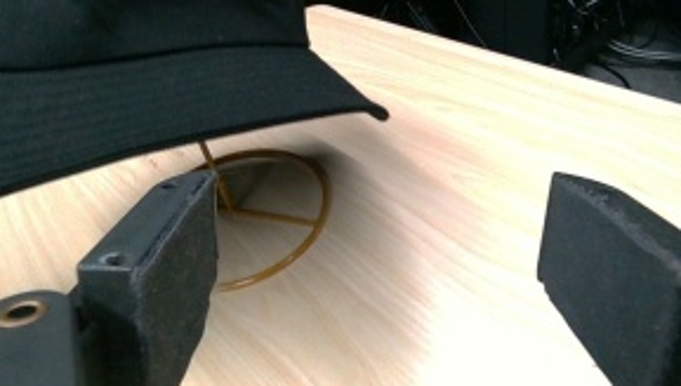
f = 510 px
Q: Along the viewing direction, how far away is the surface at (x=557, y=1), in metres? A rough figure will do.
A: 1.40
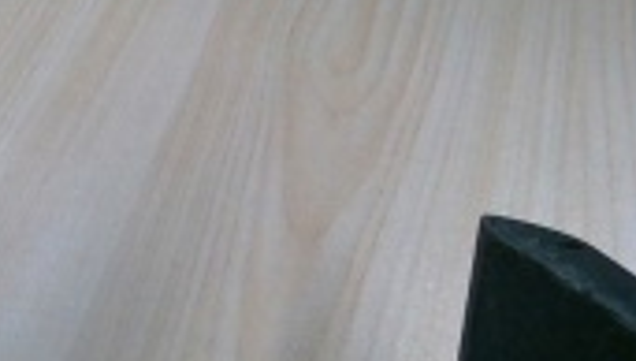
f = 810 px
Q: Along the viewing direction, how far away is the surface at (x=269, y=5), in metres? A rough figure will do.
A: 0.22
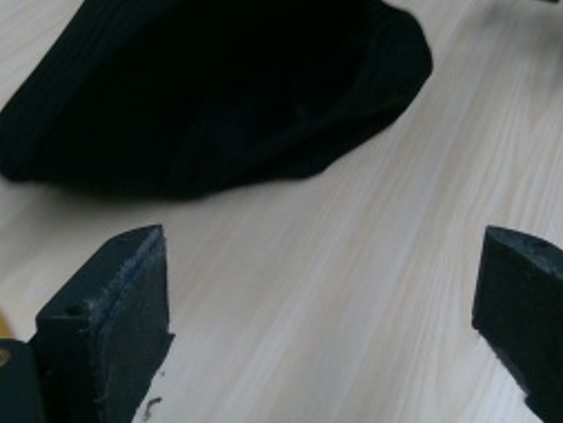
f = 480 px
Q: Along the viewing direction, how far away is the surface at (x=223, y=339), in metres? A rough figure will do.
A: 0.20
